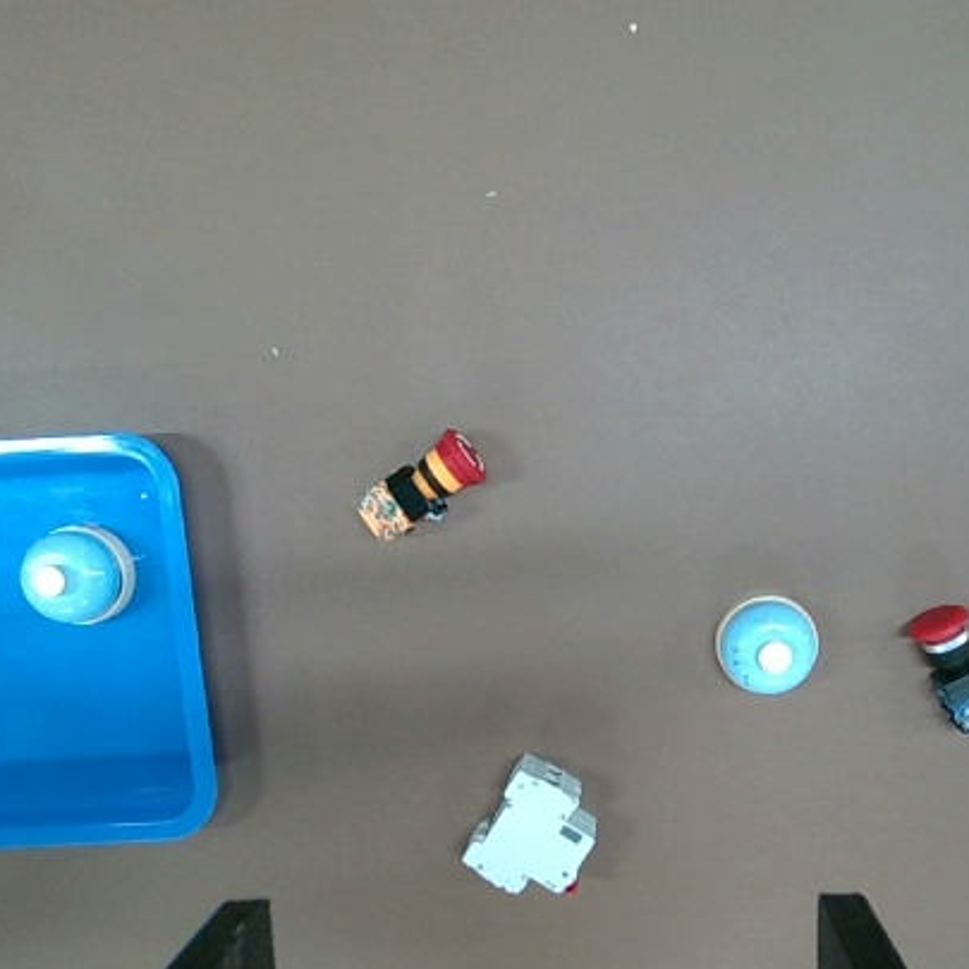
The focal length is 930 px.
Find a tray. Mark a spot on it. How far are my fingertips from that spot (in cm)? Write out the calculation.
Where the fingertips would meet: at (544, 915), depth ≈ 16.4 cm
Tray: at (51, 730), depth ≈ 62.1 cm
Forward = object depth - fingertip depth = 62.1 - 16.4 = 45.7 cm
Right of the fingertips ≈ -36.4 cm
Down from the fingertips ≈ 4.4 cm
Total distance = sqrt(forward^2 + right^2 + down^2) = sqrt(45.7^2 + (-36.4)^2 + 4.4^2) = 58.6 cm
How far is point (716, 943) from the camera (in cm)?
63.6
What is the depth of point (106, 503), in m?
0.596
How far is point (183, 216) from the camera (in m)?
0.572
